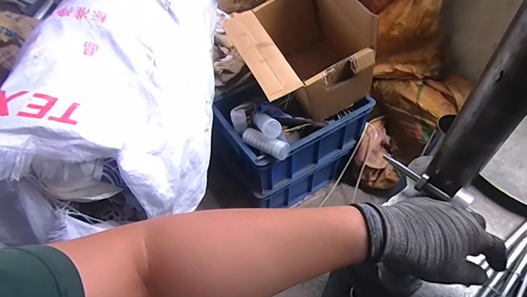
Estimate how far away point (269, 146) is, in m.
0.757
